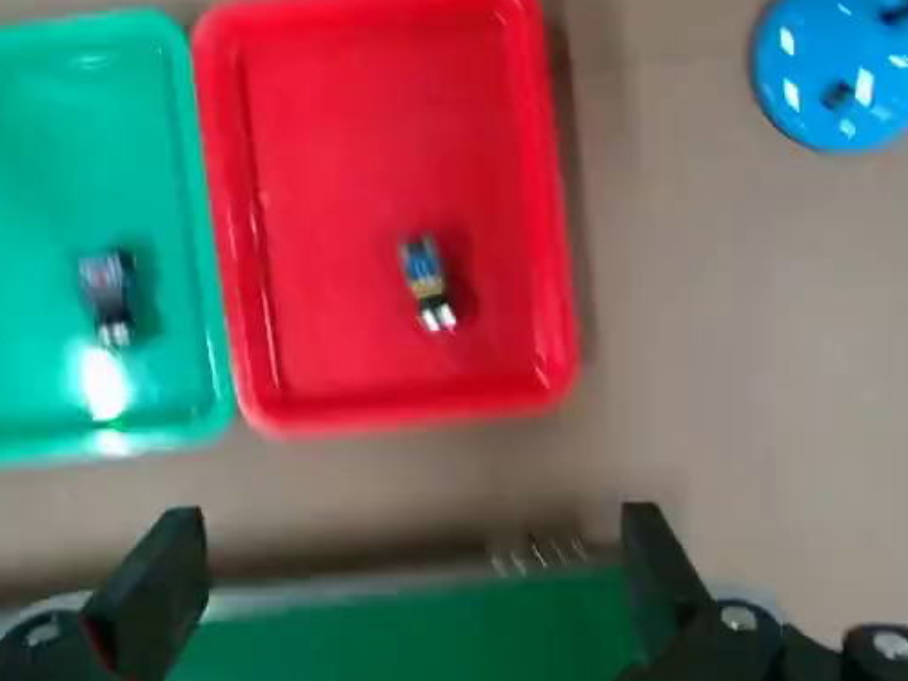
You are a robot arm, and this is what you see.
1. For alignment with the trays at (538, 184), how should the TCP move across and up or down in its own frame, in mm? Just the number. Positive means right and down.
[68, -68]
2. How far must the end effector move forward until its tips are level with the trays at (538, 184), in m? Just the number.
0.388
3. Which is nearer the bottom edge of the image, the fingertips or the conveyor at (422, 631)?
the conveyor at (422, 631)
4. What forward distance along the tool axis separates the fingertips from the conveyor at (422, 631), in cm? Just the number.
32.3
